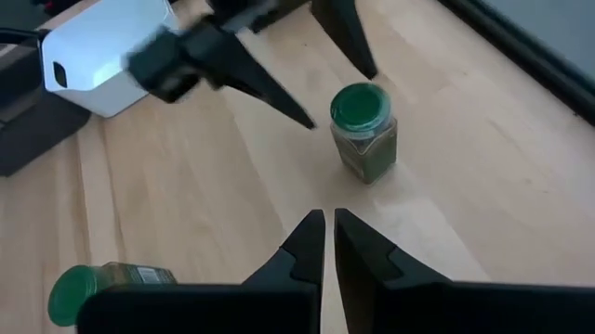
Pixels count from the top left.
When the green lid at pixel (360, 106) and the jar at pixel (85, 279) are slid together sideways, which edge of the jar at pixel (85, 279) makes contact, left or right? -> Right
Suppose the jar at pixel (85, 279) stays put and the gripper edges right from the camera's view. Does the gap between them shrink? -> No
